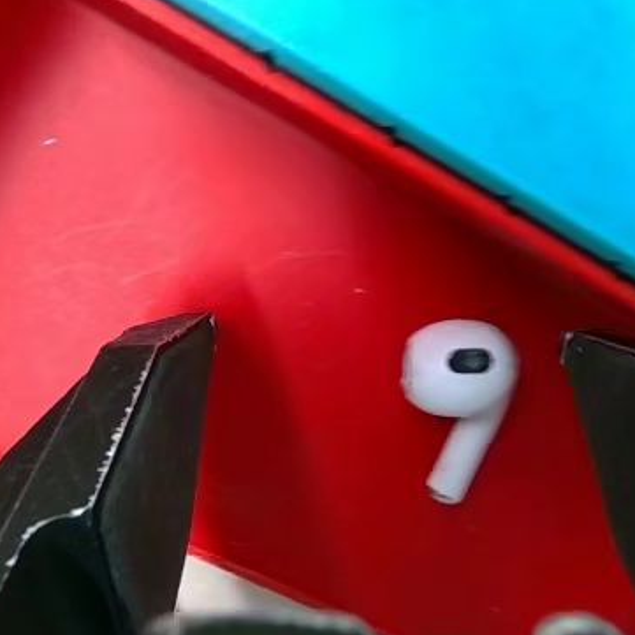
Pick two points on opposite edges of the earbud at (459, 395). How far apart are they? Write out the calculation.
True size ~ 3.0 cm
Edge pixels: (459, 321), (459, 502)
Size in the image = 502 - 321 = 181 px
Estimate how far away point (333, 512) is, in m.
0.11
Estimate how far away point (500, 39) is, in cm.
11.6
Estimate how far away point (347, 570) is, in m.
0.11
